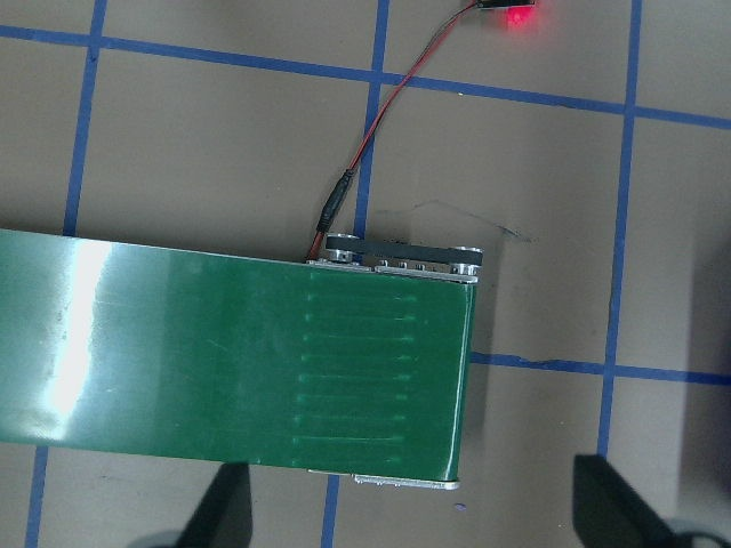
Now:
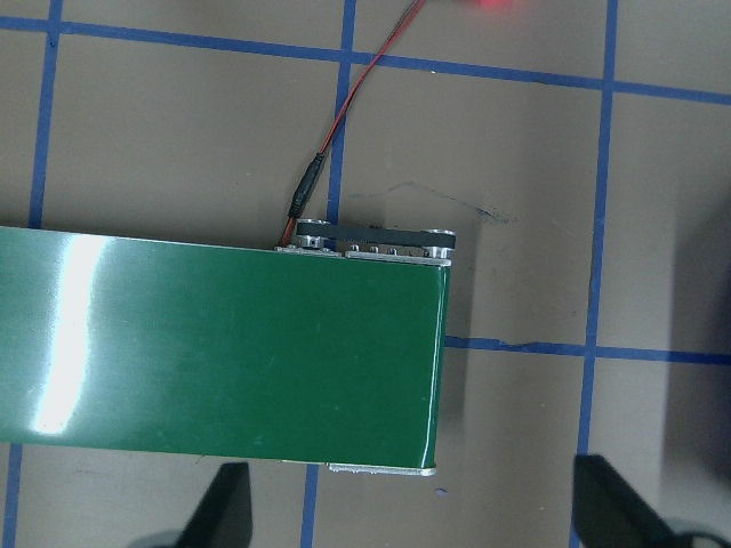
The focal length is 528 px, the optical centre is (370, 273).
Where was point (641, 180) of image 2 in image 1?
[661, 203]
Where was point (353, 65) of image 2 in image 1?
[383, 85]
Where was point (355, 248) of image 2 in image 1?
[385, 263]
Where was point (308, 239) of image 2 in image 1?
[338, 253]
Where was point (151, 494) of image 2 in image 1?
[173, 502]
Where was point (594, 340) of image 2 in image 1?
[613, 359]
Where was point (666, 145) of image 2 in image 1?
[685, 169]
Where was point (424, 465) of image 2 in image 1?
[447, 478]
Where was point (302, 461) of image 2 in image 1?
[325, 472]
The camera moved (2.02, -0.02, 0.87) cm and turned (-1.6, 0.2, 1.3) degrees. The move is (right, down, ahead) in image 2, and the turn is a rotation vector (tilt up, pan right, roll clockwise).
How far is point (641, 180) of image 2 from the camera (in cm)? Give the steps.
Match in image 1: (661, 203)
Lens distortion: small
With the camera's turn undone = (661, 203) rotated by (1.6, -0.2, -1.3) degrees = (658, 181)
Parallax in x = 658 - 641 = 17 px
Pixels from centre = 658 - 370 = 288 px
Depth = (focal length * move right - pixels from centre * move ahead) / parallax = (528 * 2.02 - 288 * 0.87) / 17 = (1066.56 - 250.56) / 17 = 816 / 17 = 48.0 cm
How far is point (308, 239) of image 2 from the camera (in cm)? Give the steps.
Match in image 1: (338, 253)
Lens distortion: small
With the camera's turn undone = (338, 253) rotated by (1.6, -0.2, -1.3) degrees = (335, 239)
Parallax in x = 335 - 308 = 27 px
Pixels from centre = 335 - 370 = -35 px
Depth = (focal length * move right - pixels from centre * move ahead) / parallax = (528 * 2.02 - (-35) * 0.87) / 27 = (1066.56 - (-30.45)) / 27 = 1097.01 / 27 = 40.6 cm
